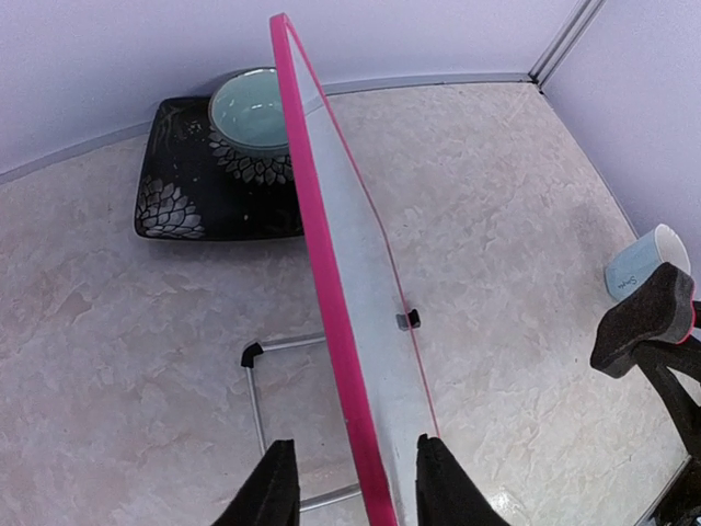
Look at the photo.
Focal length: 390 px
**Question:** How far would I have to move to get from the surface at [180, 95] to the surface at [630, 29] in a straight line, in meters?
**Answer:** 0.718 meters

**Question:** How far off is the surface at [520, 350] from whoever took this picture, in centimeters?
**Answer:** 39.7 centimeters

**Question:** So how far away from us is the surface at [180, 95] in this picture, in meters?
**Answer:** 0.417 meters

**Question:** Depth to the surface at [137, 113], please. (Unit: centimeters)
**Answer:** 40.6 centimeters

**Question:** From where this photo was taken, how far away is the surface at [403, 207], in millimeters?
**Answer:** 437 millimeters

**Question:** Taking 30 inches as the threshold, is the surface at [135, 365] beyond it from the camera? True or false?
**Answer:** False

